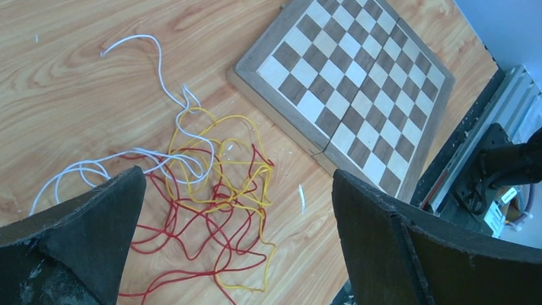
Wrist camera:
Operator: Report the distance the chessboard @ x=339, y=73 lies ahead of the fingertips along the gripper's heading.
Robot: approximately 26 centimeters
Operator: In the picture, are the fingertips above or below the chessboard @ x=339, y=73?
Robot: below
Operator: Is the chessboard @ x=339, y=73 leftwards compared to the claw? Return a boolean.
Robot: false
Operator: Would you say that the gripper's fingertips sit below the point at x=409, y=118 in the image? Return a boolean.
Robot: true
